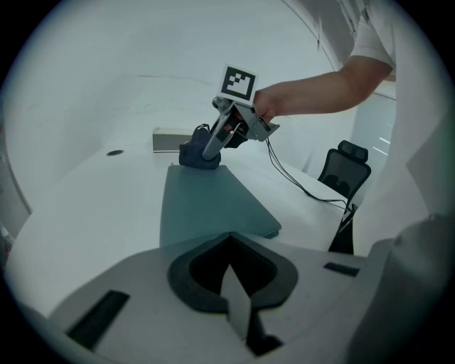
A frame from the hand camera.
<question>Compared with the cloth at (197, 156), is the cover at (207, 207) closer to the camera?</question>
<answer>yes</answer>
<question>What's the depth to the point at (178, 133) (millimetres)? A rough figure will do.</question>
<answer>356</answer>
<question>For this image, determine the depth of the point at (194, 195). Report lengths in millimetres. A rough figure will do.</question>
<answer>166</answer>
